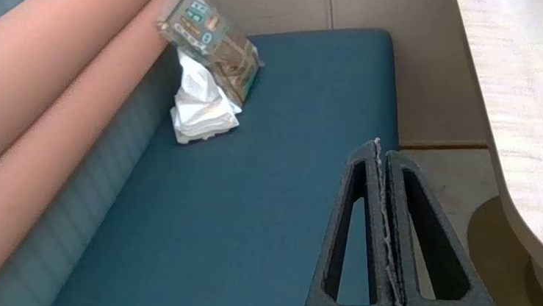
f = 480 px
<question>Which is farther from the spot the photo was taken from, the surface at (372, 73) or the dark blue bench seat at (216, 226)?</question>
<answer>surface at (372, 73)</answer>
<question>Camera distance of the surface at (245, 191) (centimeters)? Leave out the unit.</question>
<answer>93.1</answer>
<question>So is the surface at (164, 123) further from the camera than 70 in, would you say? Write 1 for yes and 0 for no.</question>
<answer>0</answer>
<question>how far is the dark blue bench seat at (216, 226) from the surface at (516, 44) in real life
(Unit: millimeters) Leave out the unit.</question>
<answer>568</answer>
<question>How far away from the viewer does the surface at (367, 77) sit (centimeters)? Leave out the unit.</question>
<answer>121.7</answer>
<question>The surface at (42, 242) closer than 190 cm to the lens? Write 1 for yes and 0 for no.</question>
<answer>1</answer>
